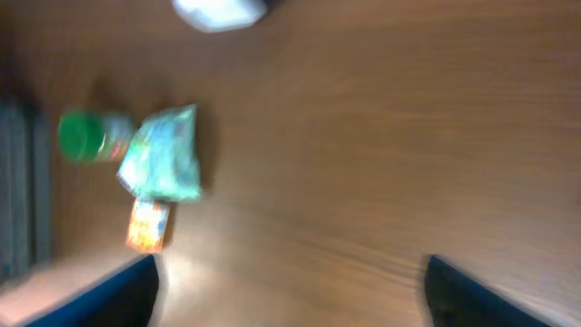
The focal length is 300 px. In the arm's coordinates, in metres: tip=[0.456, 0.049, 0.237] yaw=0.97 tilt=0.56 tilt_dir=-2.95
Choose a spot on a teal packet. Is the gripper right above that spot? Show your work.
Teal packet: at (158, 173)
Going straight down, the gripper lands at: (382, 186)
Error right in the image ≈ -0.280 m
Error up in the image ≈ 0.005 m
Image right, in the arm's axes = (cos(yaw), sin(yaw)) = (cos(0.97), sin(0.97)) = (0.565, 0.825)
Image up, in the arm's axes = (-sin(yaw), cos(yaw)) = (-0.825, 0.565)
Move = error right × image right + error up × image up = -0.280 × (0.565, 0.825) + 0.005 × (-0.825, 0.565) = (-0.162, -0.228) m
New position = tip + move = (0.456, 0.049) + (-0.162, -0.228) = (0.294, -0.179) m
Length of the move = √((-0.162)² + (-0.228)²) = 0.280 m
Lined up (within 0.02 m)? 0.280 ≥ 0.02, so no
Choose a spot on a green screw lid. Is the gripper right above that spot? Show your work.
Green screw lid: at (82, 133)
Going straight down, the gripper lands at: (382, 186)
Error right in the image ≈ -0.385 m
Error up in the image ≈ 0.058 m
Image right, in the arm's axes = (cos(yaw), sin(yaw)) = (cos(0.97), sin(0.97)) = (0.565, 0.825)
Image up, in the arm's axes = (-sin(yaw), cos(yaw)) = (-0.825, 0.565)
Move = error right × image right + error up × image up = -0.385 × (0.565, 0.825) + 0.058 × (-0.825, 0.565) = (-0.265, -0.285) m
New position = tip + move = (0.456, 0.049) + (-0.265, -0.285) = (0.191, -0.236) m
Length of the move = √((-0.265)² + (-0.285)²) = 0.389 m
Lined up (within 0.02 m)? 0.389 ≥ 0.02, so no
